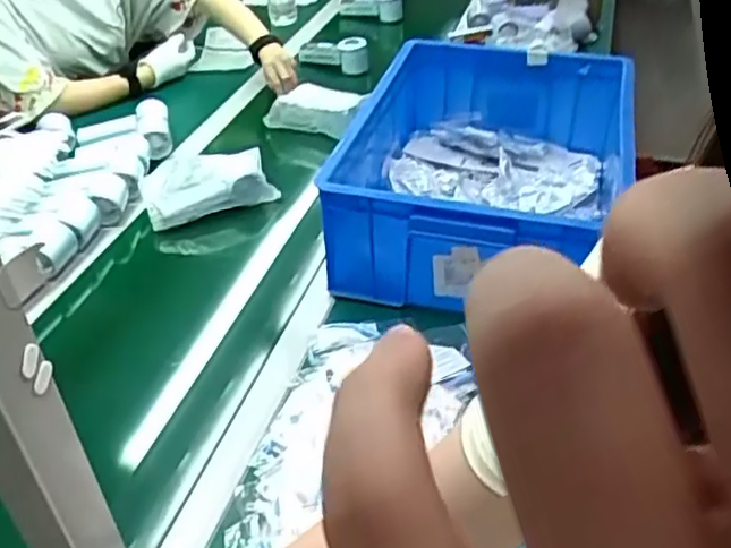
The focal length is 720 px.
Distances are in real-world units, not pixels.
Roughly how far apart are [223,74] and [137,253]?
0.496 meters

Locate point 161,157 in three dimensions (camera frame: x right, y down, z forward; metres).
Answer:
(-0.322, -0.183, 1.132)

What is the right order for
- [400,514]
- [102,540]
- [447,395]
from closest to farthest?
1. [400,514]
2. [102,540]
3. [447,395]

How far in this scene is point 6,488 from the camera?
436 mm

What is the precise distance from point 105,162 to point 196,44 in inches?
16.22

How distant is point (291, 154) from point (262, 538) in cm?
74.3

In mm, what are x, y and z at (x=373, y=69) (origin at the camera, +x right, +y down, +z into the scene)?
(15, -391, 1373)

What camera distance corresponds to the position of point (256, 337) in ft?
3.888

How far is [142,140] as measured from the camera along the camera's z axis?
1.144 metres

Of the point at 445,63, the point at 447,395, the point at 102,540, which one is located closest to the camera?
the point at 102,540

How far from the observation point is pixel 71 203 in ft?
3.335

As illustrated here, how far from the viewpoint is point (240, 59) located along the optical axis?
4.729ft

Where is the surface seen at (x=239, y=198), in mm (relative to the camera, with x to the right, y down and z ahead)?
(-181, -109, 1034)

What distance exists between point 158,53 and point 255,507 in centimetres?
95.1

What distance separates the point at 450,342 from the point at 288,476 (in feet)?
0.810

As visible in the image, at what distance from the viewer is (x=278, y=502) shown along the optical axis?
0.634 metres

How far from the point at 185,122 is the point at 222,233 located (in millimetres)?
411

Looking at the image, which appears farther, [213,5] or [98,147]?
[213,5]

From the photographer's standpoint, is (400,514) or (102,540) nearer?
(400,514)

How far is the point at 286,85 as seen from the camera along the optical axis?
1.193 m

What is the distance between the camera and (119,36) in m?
1.346

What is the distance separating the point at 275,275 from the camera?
1.180 m

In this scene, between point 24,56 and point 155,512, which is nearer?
point 155,512
